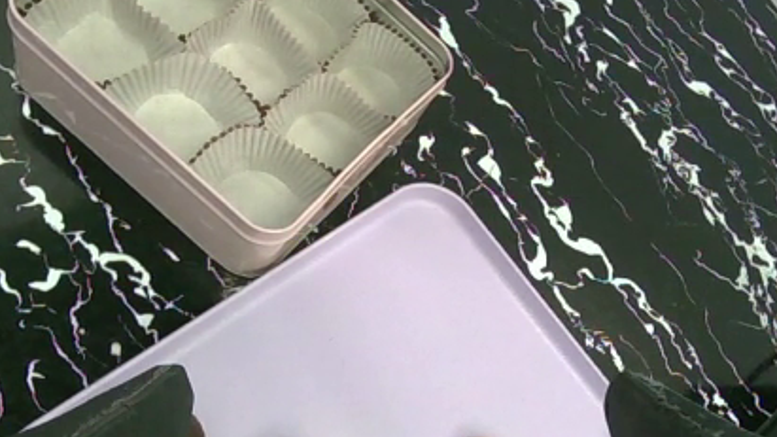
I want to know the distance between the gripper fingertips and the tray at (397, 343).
~10.9 inches
